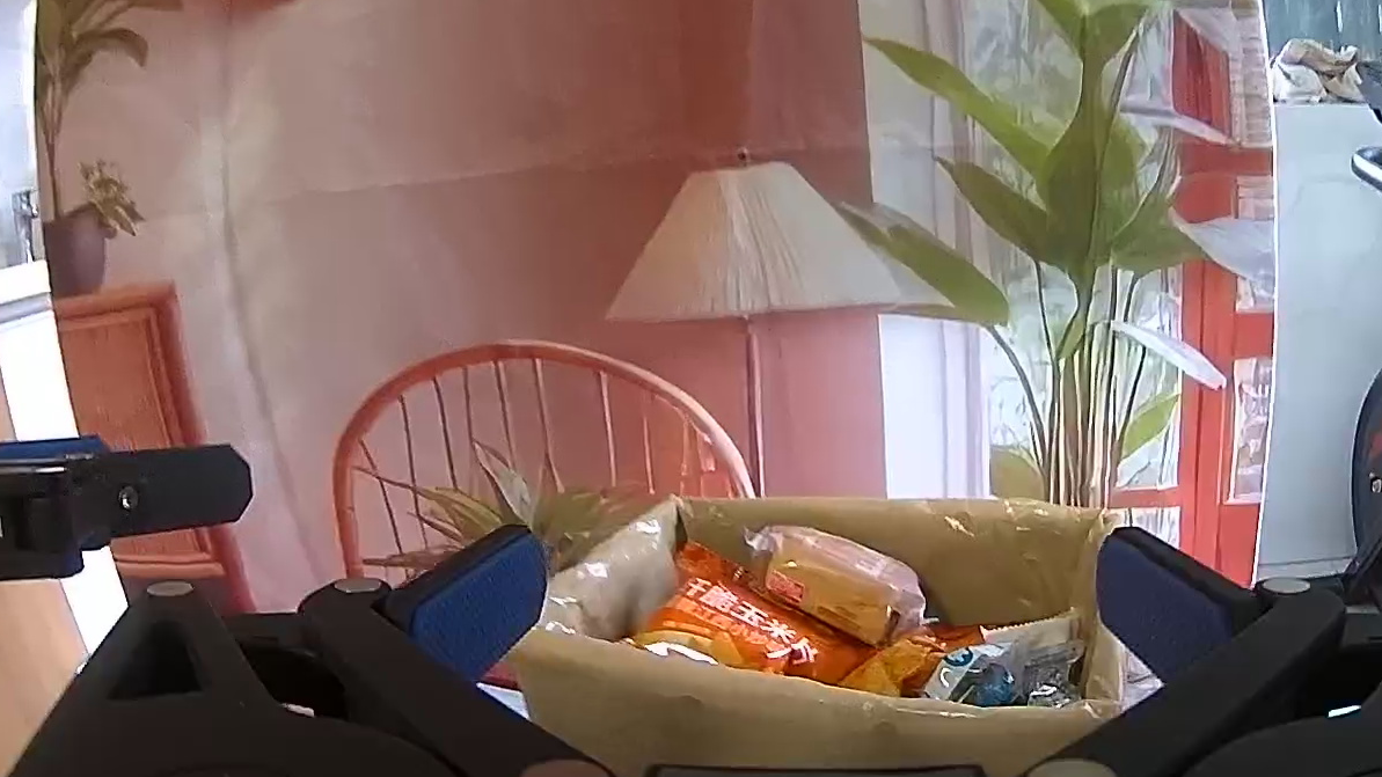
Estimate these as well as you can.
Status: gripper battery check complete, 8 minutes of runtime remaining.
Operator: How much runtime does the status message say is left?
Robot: The status message says 8 minutes of runtime are left.
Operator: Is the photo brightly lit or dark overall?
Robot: It is brightly lit overall, with some very bright areas at the left edge.
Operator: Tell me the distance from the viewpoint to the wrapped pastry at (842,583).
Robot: 0.462 metres or so.
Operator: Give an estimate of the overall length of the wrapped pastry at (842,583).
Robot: It measures roughly 0.113 metres.
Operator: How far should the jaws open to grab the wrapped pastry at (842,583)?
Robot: Roughly 0.048 metres.
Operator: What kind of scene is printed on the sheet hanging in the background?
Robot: It shows a home interior with furniture and leafy plants.
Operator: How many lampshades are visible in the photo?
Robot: One lampshade
